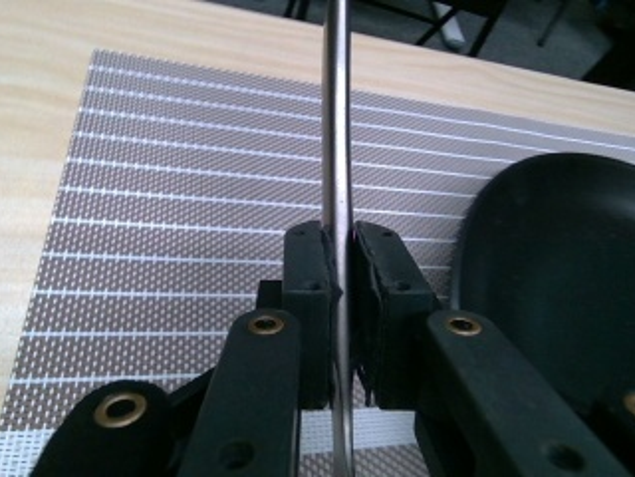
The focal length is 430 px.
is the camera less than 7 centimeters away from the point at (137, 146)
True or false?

false

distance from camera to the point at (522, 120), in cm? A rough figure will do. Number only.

25

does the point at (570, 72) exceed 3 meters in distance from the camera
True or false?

false

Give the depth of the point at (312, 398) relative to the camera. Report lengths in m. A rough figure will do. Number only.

0.08

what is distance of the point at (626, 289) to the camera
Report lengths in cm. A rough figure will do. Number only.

18

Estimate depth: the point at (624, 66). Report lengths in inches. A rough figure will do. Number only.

49

